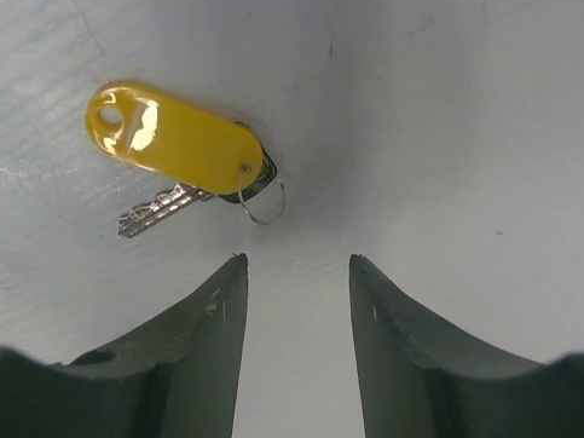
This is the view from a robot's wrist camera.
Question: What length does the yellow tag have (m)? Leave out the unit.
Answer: 0.049

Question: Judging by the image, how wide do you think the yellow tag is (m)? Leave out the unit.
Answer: 0.020

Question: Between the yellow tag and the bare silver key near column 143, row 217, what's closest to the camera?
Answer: yellow tag

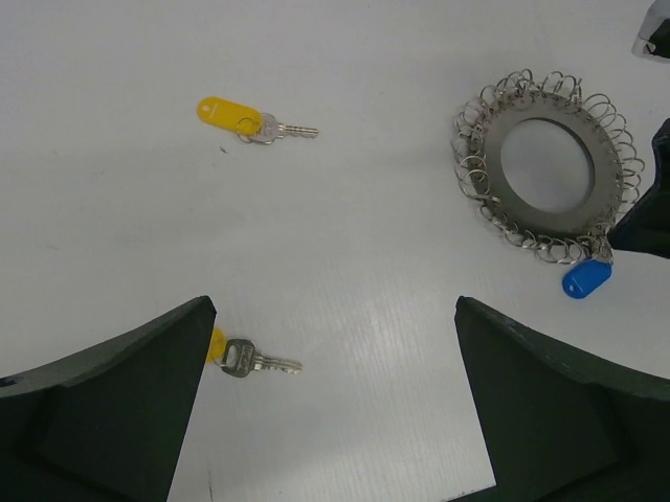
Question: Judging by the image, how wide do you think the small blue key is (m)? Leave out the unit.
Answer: 0.022

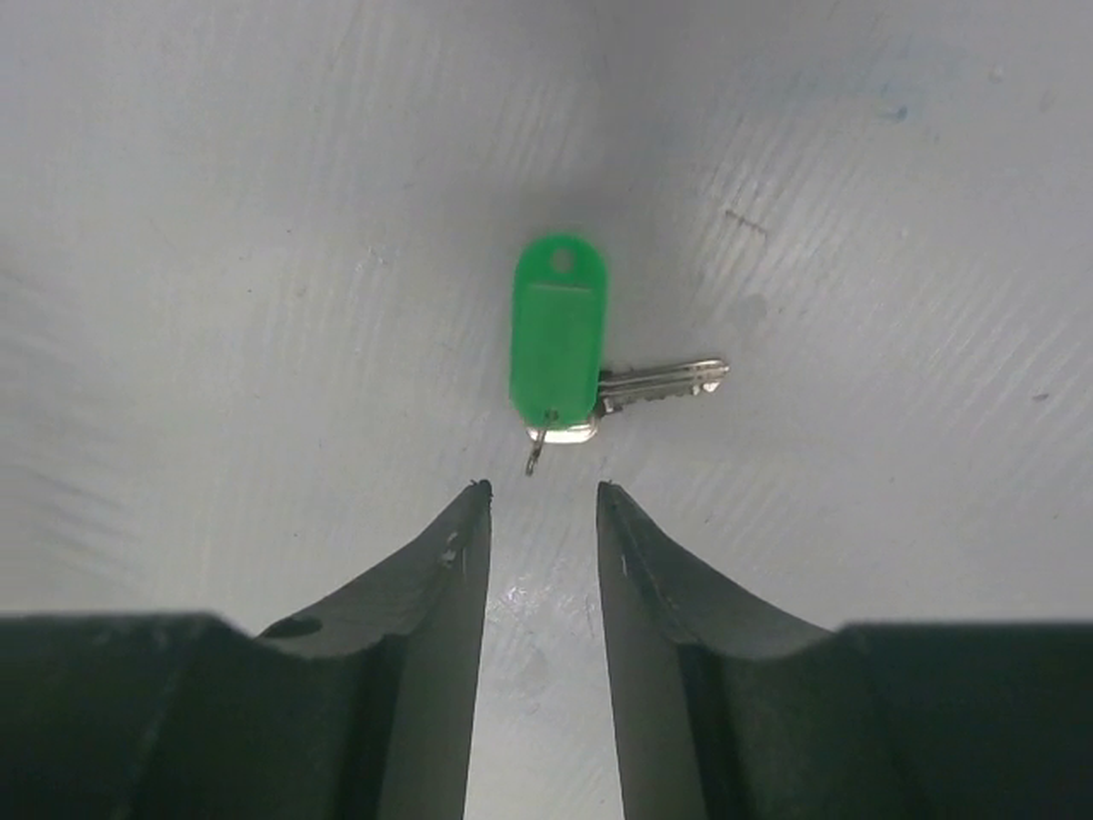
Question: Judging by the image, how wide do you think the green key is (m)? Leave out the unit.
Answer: 0.022

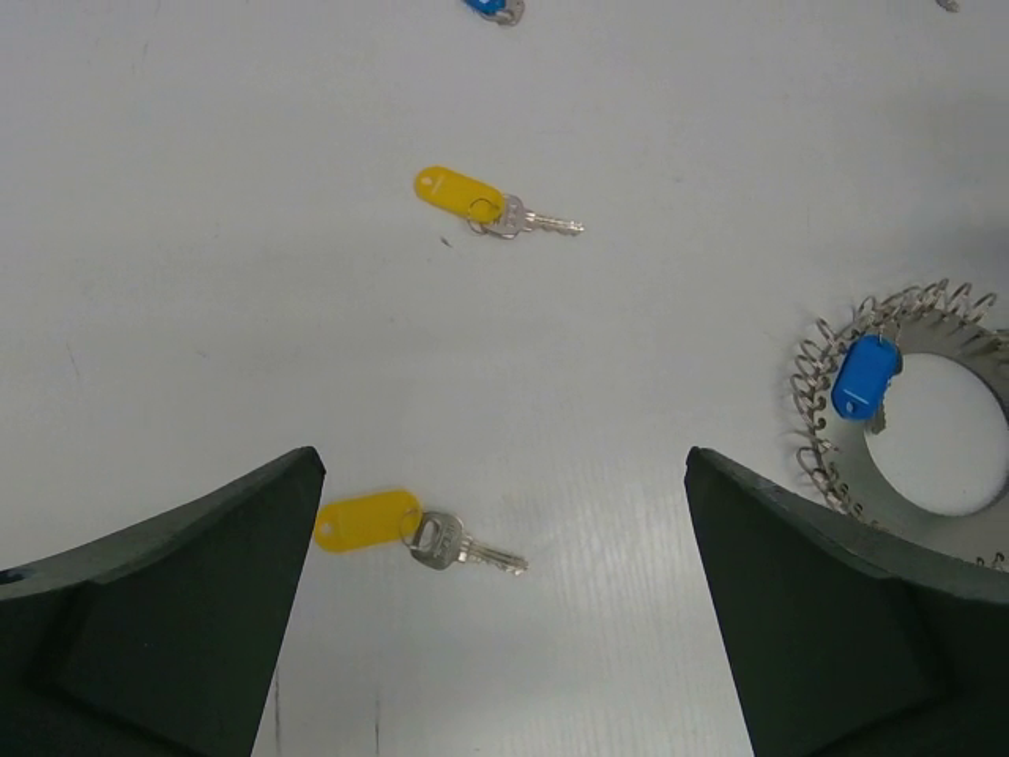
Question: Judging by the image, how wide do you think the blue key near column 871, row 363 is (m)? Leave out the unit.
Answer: 0.025

